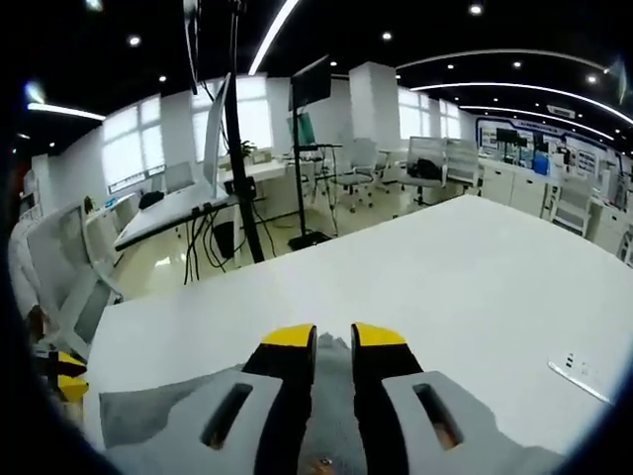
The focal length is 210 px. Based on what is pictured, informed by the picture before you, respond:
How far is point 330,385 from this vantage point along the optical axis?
16.2cm

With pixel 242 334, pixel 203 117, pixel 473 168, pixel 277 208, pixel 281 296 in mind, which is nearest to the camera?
pixel 242 334

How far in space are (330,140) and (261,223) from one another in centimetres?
271.9

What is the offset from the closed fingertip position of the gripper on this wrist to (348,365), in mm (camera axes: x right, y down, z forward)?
(10, 83, 55)

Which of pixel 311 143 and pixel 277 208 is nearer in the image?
pixel 311 143

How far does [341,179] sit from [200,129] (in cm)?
318.1

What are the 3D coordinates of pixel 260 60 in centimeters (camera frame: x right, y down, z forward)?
(-124.0, -314.0, 277.9)

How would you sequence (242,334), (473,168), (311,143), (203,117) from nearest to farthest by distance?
(242,334), (311,143), (473,168), (203,117)

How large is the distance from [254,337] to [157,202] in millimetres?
552

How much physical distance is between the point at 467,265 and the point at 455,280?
0.06 meters

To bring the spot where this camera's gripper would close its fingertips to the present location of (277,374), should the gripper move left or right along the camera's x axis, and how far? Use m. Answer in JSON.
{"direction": "left", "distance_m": 0.029}

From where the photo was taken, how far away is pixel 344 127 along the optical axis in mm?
4515

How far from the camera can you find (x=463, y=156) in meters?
2.02

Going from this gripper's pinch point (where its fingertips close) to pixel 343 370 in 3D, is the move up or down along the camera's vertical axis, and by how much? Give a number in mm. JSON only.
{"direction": "down", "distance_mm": 86}

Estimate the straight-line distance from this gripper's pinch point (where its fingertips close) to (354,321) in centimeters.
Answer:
12.9

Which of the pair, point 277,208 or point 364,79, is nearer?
point 277,208

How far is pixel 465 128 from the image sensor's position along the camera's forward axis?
5.23m

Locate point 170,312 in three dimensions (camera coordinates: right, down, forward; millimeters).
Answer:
(-253, 132, 249)

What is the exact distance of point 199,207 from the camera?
33.7 cm

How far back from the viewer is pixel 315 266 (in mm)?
358

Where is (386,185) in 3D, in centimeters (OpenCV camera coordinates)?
(114.5, -88.4, 393.5)

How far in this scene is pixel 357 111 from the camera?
383.0 cm

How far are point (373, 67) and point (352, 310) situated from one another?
4629mm

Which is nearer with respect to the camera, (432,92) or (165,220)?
(165,220)

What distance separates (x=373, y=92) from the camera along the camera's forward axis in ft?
11.13

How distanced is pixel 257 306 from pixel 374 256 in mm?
218

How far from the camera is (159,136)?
290.0 cm
